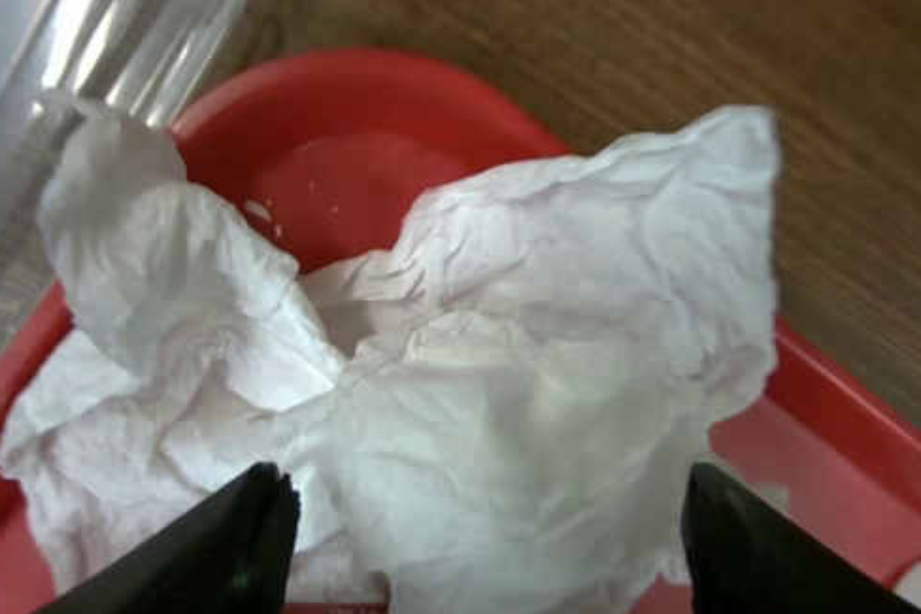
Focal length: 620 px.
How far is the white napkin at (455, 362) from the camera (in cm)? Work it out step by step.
Physical size ≈ 14.4 cm
Endpoints: (48, 361), (773, 363)
Apparent size = sqrt((773 - 48)^2 + (363 - 361)^2) = 725 px
Distance = focal length * physical size / apparent size = 620 * 14.4 / 725 = 12.3 cm
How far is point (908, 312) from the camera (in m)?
0.170
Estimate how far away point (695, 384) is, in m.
0.129
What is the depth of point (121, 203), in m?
0.098
